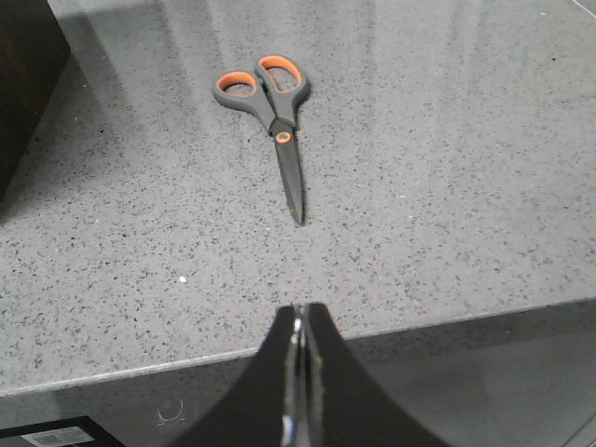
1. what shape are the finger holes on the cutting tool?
They're rounded oval loops.
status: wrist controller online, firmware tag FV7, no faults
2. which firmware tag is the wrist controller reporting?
The wrist controller reports firmware tag FV7.
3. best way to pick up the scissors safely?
grip the handles, keep clear of the tip
4. Distance from pixel 291,180 to the scissors near 277,116? A rough figure will do.
around 7 centimetres
5. What's the camera depth reading for pixel 299,130? A rough figure will do.
around 35 centimetres
6. Can you tell how much farther the camera is from the scissors near 277,116 than from pixel 103,341? A rough figure will do.
around 11 centimetres
7. How much farther into the scene does pixel 18,177 lie than pixel 191,375? A rough figure will do.
around 11 centimetres
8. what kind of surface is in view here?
speckled grey stone-look countertop
